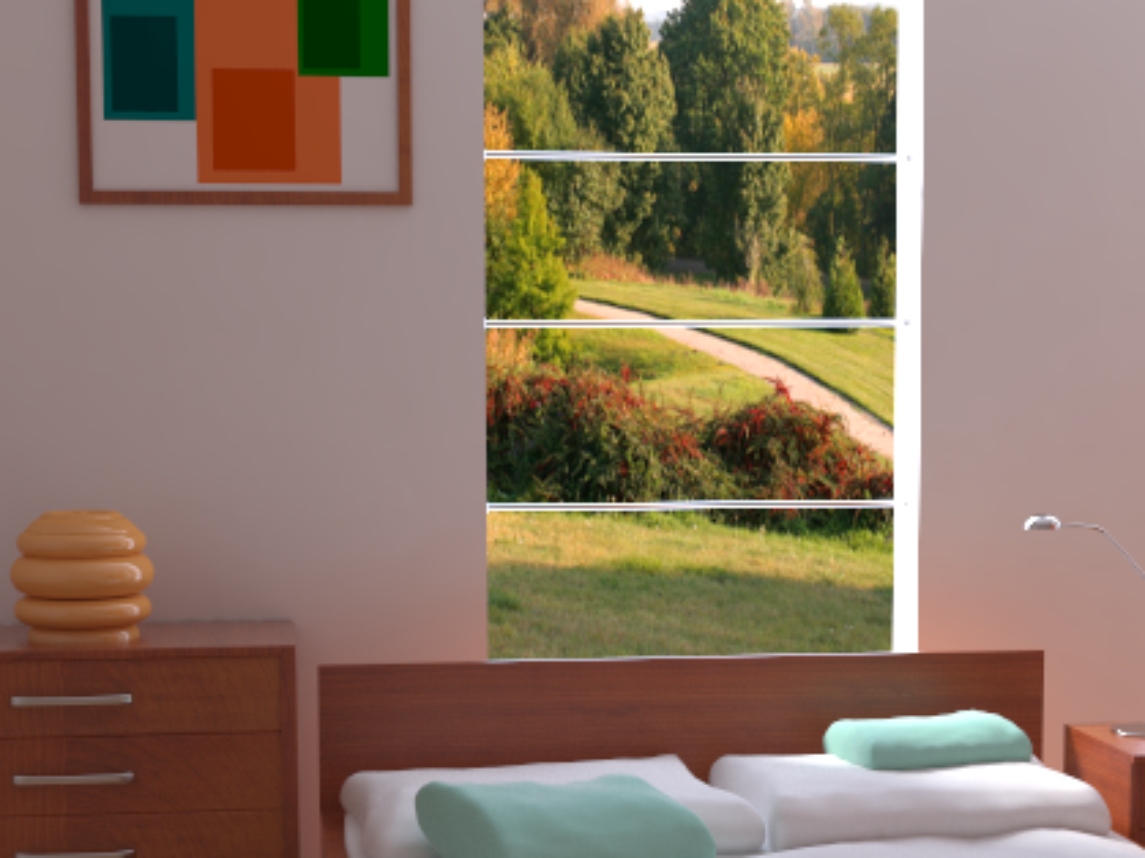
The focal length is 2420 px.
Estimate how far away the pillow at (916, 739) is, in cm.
452.7
